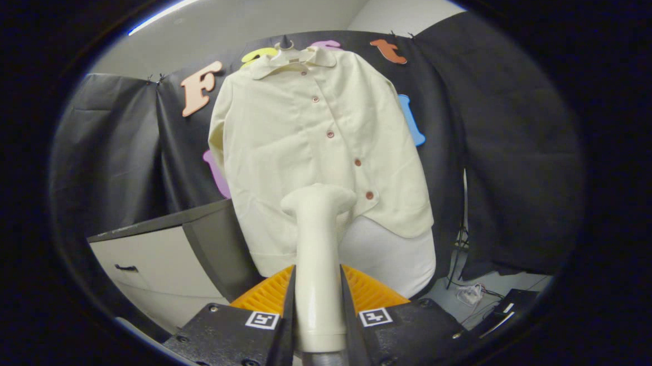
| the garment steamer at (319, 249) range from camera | 5.0 inches |
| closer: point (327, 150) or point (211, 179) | point (327, 150) |
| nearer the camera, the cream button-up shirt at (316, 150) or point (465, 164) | the cream button-up shirt at (316, 150) |
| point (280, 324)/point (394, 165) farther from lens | point (394, 165) |
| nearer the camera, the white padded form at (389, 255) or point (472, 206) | the white padded form at (389, 255) |
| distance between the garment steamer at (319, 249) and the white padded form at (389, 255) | 10.5 inches |
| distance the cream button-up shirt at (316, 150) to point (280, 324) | 12.9 inches |
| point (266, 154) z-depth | 13.2 inches |
